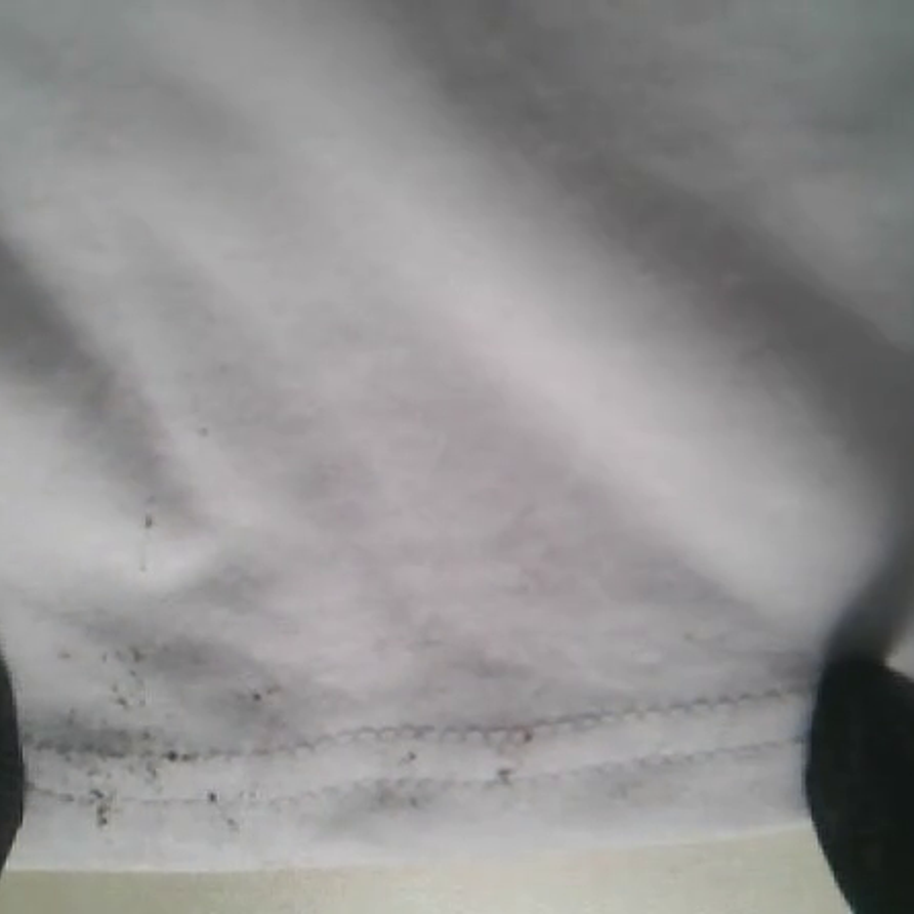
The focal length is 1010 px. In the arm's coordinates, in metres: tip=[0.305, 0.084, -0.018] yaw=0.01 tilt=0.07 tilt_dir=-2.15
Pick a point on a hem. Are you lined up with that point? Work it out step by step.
Hem: at (419, 749)
Where the gripper would land: (428, 720)
Gap right in the picture ≈ -0.001 m
Gap up in the picture ≈ -0.004 m
Picture right, in the arm's axes = (cos(yaw), sin(yaw)) = (cos(0.01), sin(0.01)) = (1.000, 0.010)
Picture up, in the arm's axes = (-sin(yaw), cos(yaw)) = (-0.010, 1.000)
Move = gap right × picture right + gap up × picture up = -0.001 × (1.000, 0.010) + (-0.004) × (-0.010, 1.000) = (-0.001, -0.004) m
New position = tip + move = (0.305, 0.084) + (-0.001, -0.004) = (0.304, 0.080) m
Distance to move = √((-0.001)² + (-0.004)²) = 0.004 m
Lined up (within 0.02 m)? 0.004 < 0.02, so yes
